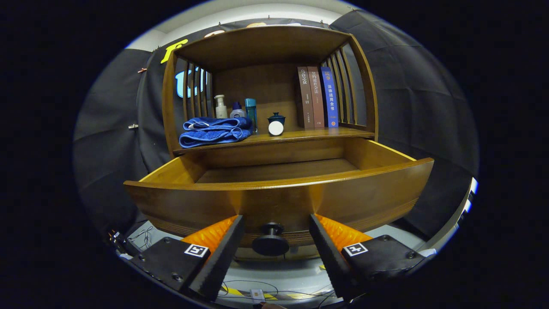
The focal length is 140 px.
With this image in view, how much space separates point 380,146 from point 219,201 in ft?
1.084

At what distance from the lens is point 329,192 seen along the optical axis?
0.122 meters

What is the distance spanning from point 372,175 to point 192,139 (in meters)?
0.368

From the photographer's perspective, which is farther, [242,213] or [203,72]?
[203,72]

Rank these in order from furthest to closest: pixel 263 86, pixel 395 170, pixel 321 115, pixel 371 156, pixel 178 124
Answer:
pixel 178 124, pixel 263 86, pixel 321 115, pixel 371 156, pixel 395 170

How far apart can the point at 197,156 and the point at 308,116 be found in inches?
15.78

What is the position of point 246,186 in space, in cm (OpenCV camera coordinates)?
(-2.8, 2.7, 12.3)

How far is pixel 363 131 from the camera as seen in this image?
0.324 m

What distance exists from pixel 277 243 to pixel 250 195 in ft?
0.182

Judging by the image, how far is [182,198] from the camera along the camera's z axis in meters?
0.124

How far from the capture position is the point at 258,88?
0.561 meters

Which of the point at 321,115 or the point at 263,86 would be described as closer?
the point at 321,115

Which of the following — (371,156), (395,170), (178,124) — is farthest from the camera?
(178,124)

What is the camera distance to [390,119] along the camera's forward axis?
2.096 ft

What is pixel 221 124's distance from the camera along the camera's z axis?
1.095 feet

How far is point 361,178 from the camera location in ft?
0.385

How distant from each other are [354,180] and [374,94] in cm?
30.9

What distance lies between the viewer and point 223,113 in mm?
476

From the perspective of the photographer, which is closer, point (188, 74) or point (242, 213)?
point (242, 213)

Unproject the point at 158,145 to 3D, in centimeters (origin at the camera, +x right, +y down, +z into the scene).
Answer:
(-103.1, -14.9, 87.5)

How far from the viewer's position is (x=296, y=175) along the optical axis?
37.6 cm

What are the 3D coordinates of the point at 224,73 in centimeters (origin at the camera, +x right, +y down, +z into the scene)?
(-25.5, -48.2, 52.1)

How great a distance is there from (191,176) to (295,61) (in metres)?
0.691
